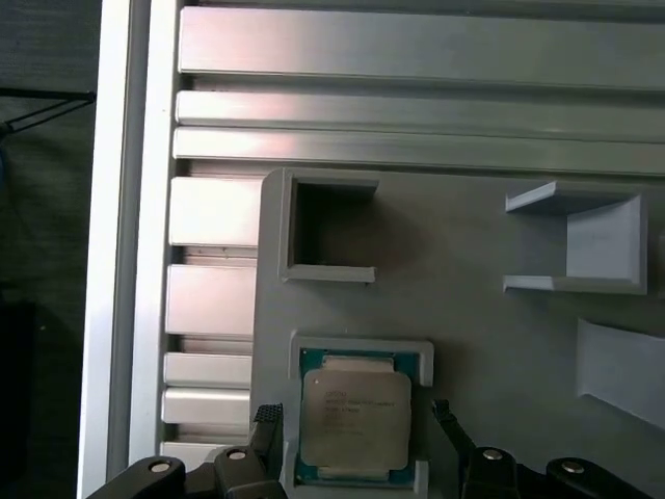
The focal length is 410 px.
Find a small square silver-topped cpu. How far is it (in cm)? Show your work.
Location: (356, 411)
Edges: (302, 420), (409, 424)
Apparent span = √((409 − 302)² + (424 − 420)²) = 107 px
Real span ≈ 4.2 cm
Depth = focal length × real span ÷ apparent span = 410 × 4.2 ÷ 107 = 16.1 cm
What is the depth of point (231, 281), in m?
0.185
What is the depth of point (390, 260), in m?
0.179
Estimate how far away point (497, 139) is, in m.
0.187
